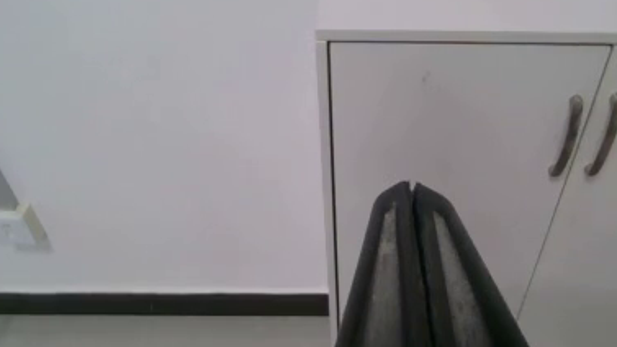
greater camera distance (the surface at <22, 293>, the surface at <367, 190>): surface at <22, 293>
the surface at <102, 313> z distance from camera (centimeters): 116.4
proximity winner the surface at <270, 53> vs the surface at <542, 108>: surface at <542, 108>
the surface at <506, 220> camera range (centimeters): 57.1
